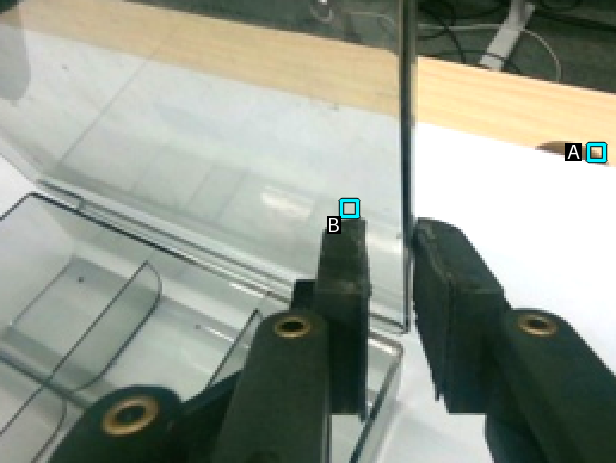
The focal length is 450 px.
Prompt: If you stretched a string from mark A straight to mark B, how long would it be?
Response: ~9 inches

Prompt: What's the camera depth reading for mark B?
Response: ~4 inches

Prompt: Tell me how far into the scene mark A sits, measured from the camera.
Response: ~10 inches

